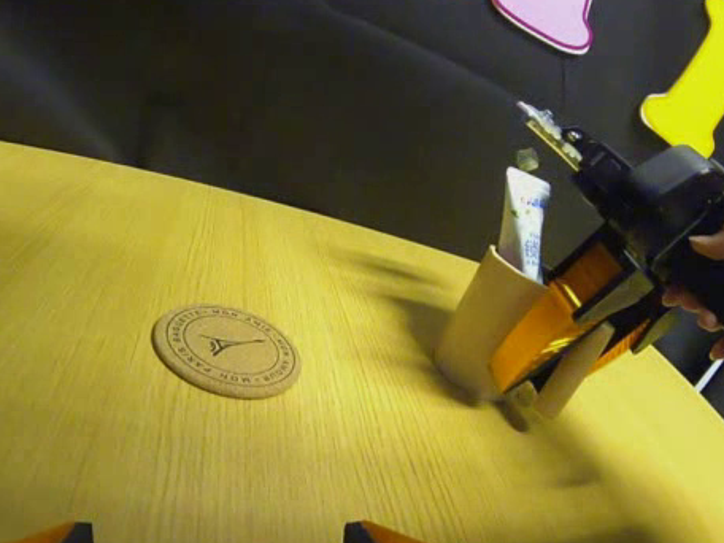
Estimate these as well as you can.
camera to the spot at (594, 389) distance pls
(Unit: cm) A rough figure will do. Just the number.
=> 46
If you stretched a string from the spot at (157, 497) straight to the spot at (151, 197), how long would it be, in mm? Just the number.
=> 381
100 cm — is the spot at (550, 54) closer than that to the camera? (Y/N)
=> Y
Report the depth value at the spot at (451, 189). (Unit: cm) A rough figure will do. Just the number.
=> 63
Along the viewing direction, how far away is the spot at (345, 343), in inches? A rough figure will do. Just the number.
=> 14
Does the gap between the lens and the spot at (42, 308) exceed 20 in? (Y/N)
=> N
